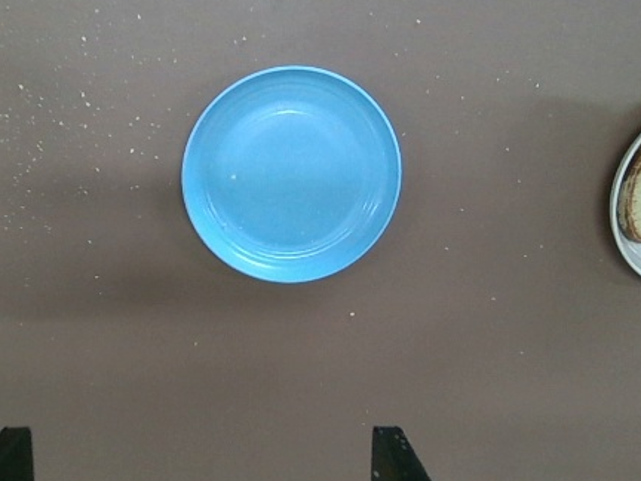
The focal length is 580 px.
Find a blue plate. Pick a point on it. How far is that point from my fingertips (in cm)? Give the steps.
Where the fingertips would meet: at (205, 438), depth ~ 16.4 cm
Blue plate: at (293, 155), depth ~ 52.7 cm
Forward = object depth - fingertip depth = 52.7 - 16.4 = 36.3 cm
Right of the fingertips ~ 5.8 cm
Down from the fingertips ~ -12.3 cm
Total distance = sqrt(forward**2 + right**2 + down**2) = sqrt(36.3**2 + 5.8**2 + (-12.3)**2) = 38.8 cm
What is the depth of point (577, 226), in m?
0.571
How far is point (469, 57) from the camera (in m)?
0.523
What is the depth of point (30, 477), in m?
0.150
